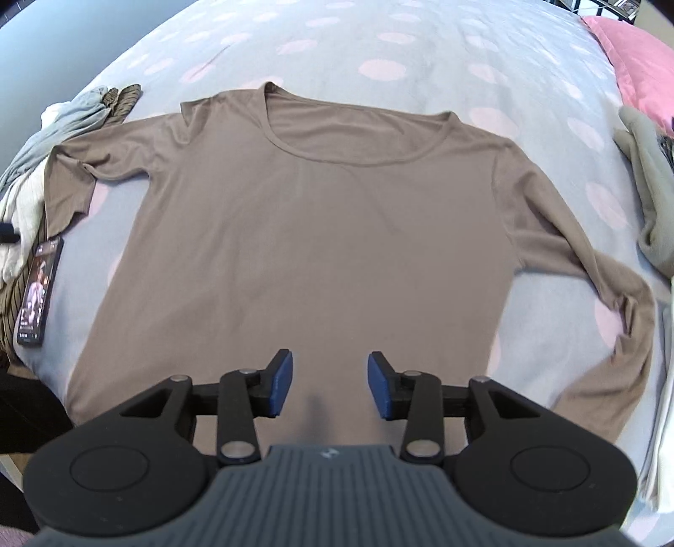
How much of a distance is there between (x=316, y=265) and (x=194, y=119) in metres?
0.278

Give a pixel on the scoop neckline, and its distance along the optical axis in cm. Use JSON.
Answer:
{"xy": [358, 139], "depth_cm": 32.3}

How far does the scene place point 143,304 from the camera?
267 millimetres

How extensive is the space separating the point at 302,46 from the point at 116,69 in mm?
598

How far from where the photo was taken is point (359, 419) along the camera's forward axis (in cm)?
21.6

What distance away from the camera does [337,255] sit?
269 mm

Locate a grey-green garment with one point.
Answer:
(649,202)

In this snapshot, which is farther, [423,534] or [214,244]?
[214,244]

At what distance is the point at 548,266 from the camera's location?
0.245 m

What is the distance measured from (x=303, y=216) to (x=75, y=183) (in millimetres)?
380

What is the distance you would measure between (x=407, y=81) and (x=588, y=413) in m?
0.461

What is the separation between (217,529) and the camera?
0.035 m

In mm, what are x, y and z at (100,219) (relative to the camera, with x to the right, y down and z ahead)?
(-304, -85, 326)

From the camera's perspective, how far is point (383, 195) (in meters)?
0.288

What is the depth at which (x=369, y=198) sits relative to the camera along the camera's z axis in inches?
11.35

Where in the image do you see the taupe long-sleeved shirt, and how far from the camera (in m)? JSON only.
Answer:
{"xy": [319, 235], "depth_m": 0.278}

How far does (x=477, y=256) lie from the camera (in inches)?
10.06

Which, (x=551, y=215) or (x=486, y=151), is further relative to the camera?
(x=486, y=151)

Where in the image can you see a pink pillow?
(632, 50)

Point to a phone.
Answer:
[40,290]

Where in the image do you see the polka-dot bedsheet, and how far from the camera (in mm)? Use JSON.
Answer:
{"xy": [379, 46], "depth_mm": 431}

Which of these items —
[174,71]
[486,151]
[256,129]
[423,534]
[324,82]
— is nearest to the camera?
[423,534]

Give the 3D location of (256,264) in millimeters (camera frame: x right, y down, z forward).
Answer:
(-66, -17, 272)
